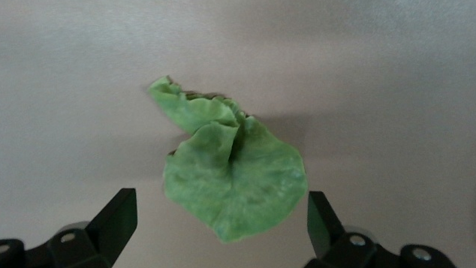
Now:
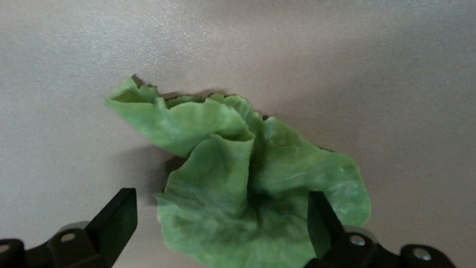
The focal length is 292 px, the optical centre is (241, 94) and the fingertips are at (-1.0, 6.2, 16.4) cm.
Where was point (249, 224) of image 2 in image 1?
[226, 185]
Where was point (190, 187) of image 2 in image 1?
[191, 154]
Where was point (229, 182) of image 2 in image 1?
[218, 152]
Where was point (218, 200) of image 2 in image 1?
[208, 164]
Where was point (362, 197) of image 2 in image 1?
[302, 178]
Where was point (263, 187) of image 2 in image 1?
[238, 160]
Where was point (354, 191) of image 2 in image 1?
[297, 173]
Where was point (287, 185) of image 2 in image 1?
[254, 162]
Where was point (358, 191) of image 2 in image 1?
[300, 173]
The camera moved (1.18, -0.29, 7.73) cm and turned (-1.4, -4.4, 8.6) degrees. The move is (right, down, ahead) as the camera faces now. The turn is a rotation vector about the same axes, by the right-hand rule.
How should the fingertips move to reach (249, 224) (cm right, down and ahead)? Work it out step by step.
In image 1: (226, 185)
Lens distortion: small
With the camera's turn undone = (226, 185) rotated by (1.4, 4.4, -8.6) degrees = (262, 177)
Shift in y = 177 − 224 = -47 px
Pixels from centre = 177 − 94 = 83 px
Depth = (focal length × move down − pixels from centre × move ahead) ÷ shift = (292 × (-0.29) − 83 × 7.73) ÷ (-47) = (-84.68 − 641.59) ÷ (-47) = -726.27 ÷ (-47) = 15.5 cm
Right of the camera = (x − centre x) × depth ÷ focal length = (249 − 241) × 15.5 ÷ 292 = 0.4 cm
Down from the camera = (y − centre y) × depth ÷ focal length = (224 − 94) × 15.5 ÷ 292 = 6.9 cm
From the fingertips = (right, down, depth) − fingertips = (0.4, 6.9, 15.5) − (-1.0, 6.2, 16.4) = (1.4, 0.7, -0.9) cm
Between the fingers? yes
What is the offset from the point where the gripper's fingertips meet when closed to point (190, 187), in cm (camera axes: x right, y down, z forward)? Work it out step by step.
In image 1: (191, 154)
Lens distortion: small
With the camera's turn undone = (191, 154) rotated by (1.4, 4.4, -8.6) degrees = (223, 151)
Shift in y = 151 − 187 = -36 px
Pixels from centre = 151 − 94 = 57 px
Depth = (focal length × move down − pixels from centre × move ahead) ÷ shift = (292 × (-0.29) − 57 × 7.73) ÷ (-36) = (-84.68 − 440.61) ÷ (-36) = -525.29 ÷ (-36) = 14.6 cm
Right of the camera = (x − centre x) × depth ÷ focal length = (190 − 241) × 14.6 ÷ 292 = -2.6 cm
Down from the camera = (y − centre y) × depth ÷ focal length = (187 − 94) × 14.6 ÷ 292 = 4.6 cm
From the fingertips = (right, down, depth) − fingertips = (-2.6, 4.6, 14.6) − (-1.0, 6.2, 16.4) = (-1.6, -1.6, -1.8) cm
Between the fingers? maybe
